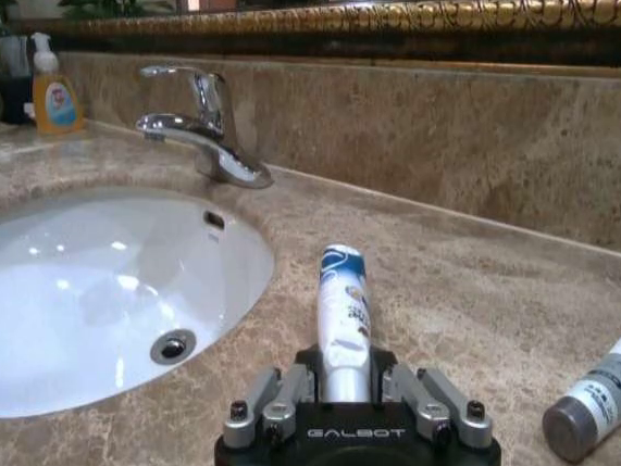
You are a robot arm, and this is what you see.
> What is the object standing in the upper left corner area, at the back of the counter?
It is a pump bottle filled with orange liquid.
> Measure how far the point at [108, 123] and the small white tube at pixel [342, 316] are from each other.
Around 87.5 cm
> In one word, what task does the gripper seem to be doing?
Grasping
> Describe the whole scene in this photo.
A robot gripper is at a brown stone washroom counter, with a white and blue tube between its jaws. To the left is a white oval sink with a chrome faucet, and a pump bottle of orange liquid stands farther back. Another tube with a gray cap lies on the counter at the right, and a gold ornate frame runs along the top of the backsplash.
